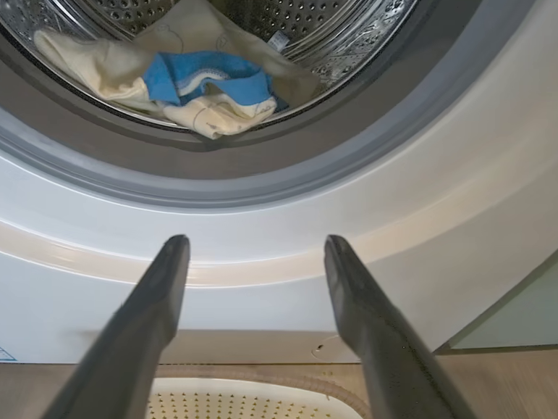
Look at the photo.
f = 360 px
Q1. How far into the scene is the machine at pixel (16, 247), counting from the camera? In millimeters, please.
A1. Roughly 252 millimeters

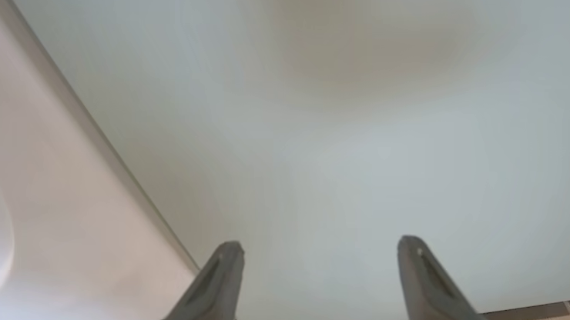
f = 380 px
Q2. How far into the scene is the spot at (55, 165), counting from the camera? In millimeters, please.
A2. Roughly 269 millimeters

